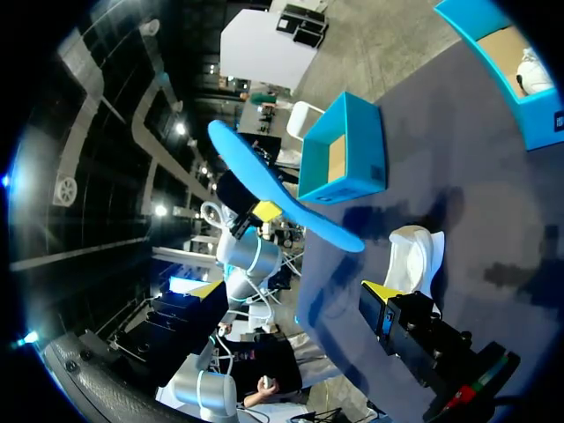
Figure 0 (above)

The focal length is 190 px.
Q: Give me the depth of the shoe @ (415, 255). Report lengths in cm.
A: 32.2
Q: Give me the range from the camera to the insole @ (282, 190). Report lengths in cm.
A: 18.9
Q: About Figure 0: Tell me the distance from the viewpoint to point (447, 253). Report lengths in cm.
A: 27.2
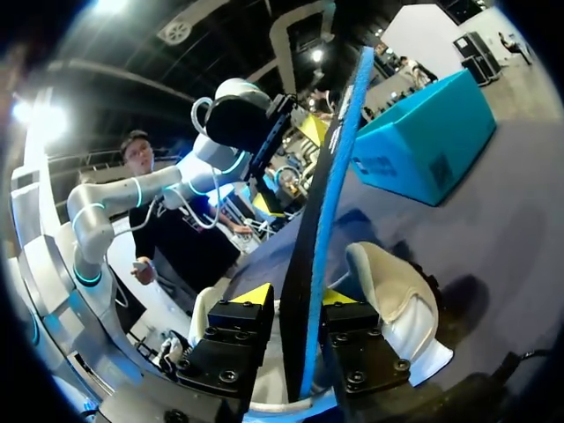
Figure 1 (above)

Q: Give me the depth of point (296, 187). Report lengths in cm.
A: 312.6
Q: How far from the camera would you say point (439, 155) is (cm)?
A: 20.2
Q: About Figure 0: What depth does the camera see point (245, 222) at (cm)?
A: 30.7
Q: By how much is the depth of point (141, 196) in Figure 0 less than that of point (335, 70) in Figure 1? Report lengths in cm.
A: 84.2
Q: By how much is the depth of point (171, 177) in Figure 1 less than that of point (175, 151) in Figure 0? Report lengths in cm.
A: 521.0
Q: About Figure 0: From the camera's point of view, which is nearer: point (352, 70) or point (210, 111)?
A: point (352, 70)
